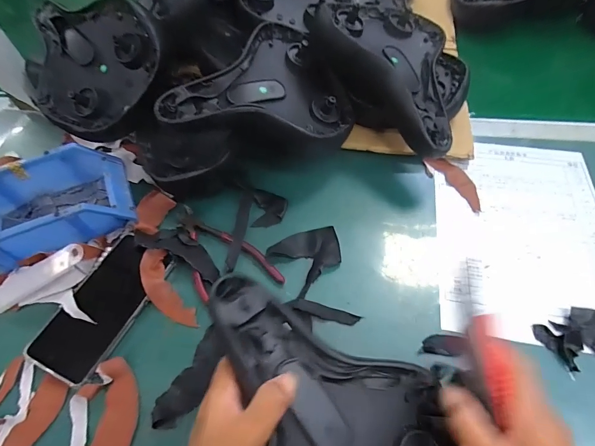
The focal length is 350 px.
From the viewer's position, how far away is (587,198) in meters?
0.459

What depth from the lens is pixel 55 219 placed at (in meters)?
0.385

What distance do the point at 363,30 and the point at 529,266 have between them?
0.375 meters

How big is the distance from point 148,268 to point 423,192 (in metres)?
0.369

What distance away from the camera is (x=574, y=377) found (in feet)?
1.126

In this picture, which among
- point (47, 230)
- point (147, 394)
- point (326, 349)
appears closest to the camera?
point (326, 349)

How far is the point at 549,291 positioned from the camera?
392 millimetres

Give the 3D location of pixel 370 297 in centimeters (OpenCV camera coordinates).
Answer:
(8.4, 8.5, 39.6)

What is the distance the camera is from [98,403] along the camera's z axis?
346 mm

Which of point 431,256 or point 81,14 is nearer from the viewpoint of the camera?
point 431,256

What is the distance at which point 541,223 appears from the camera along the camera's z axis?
443 millimetres

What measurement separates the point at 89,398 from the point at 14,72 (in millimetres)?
542

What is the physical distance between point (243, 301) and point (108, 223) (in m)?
0.256

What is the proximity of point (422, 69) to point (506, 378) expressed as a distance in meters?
0.381

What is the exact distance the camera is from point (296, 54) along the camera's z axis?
478mm

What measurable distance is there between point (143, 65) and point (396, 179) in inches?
14.75

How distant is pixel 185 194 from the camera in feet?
1.583

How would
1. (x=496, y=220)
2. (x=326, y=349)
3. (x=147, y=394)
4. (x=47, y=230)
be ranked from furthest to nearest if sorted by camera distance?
(x=496, y=220) → (x=47, y=230) → (x=147, y=394) → (x=326, y=349)

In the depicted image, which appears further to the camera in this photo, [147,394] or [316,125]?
[316,125]

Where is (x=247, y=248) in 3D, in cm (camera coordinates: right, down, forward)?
(-6.2, 3.2, 42.8)

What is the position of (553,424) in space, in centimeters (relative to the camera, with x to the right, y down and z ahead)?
(16.2, 12.8, 21.9)

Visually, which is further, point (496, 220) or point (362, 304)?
point (496, 220)

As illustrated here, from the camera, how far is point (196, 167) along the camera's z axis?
460 mm
